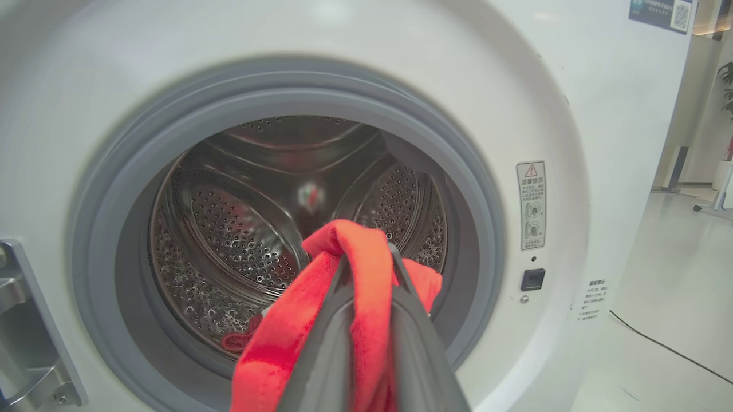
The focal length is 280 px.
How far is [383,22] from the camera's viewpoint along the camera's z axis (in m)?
0.158

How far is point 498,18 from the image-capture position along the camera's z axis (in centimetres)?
16.4

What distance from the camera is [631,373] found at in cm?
68.9

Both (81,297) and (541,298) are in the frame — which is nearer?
(81,297)

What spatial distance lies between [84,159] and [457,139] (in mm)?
225

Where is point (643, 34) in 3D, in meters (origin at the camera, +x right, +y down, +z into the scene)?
(0.194, -0.115, 0.182)

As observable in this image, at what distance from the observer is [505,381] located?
0.270 metres

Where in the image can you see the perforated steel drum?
[229,229]

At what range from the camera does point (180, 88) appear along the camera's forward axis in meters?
0.151

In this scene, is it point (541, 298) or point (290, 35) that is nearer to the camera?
point (290, 35)

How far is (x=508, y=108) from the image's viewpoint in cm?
19.5

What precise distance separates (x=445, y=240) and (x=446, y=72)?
0.469ft

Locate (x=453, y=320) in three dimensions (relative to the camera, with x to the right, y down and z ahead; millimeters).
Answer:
(78, 108, 249)

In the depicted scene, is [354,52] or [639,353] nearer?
[354,52]

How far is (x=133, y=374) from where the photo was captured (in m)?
0.197

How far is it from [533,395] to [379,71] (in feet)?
1.064

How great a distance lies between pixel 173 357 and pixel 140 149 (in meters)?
0.187

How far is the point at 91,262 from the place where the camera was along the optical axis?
167mm
